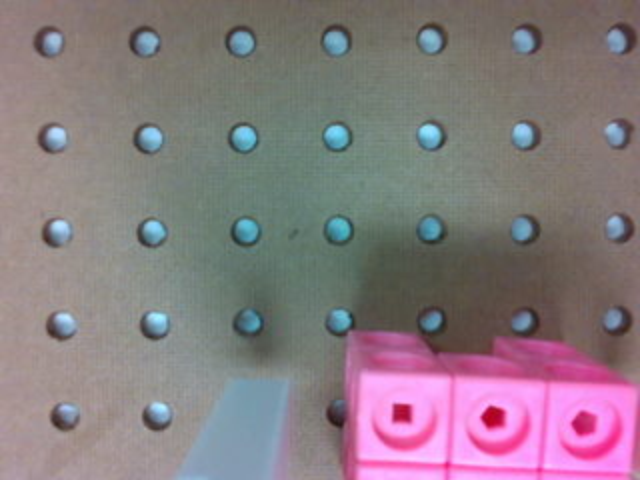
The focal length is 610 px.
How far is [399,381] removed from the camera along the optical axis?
12.8 cm

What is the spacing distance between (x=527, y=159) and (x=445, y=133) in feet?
0.076

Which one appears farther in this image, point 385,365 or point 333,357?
point 333,357

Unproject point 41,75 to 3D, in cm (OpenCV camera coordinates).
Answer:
(-7.4, -4.3, 16.2)

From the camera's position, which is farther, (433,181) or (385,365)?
(433,181)

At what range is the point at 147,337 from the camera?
167 mm

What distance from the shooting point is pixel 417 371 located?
13.1 centimetres

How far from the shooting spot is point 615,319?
17.0cm

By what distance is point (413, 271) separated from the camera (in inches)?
6.58

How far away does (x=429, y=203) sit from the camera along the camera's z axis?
16.6 cm

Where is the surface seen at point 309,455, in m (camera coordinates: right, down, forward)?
(-0.003, 0.060, 0.170)

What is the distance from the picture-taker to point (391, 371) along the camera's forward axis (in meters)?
0.130

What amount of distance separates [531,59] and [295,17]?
2.50 inches

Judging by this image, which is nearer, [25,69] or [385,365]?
[385,365]

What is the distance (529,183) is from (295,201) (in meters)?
0.063

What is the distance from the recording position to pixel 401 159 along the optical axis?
0.165 m

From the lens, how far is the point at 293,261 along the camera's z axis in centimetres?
16.6

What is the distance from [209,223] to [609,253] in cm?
10.9

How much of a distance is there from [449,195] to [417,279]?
0.024 m

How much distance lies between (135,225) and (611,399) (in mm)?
122

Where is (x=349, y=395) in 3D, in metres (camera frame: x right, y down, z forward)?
(0.007, 0.039, 0.152)
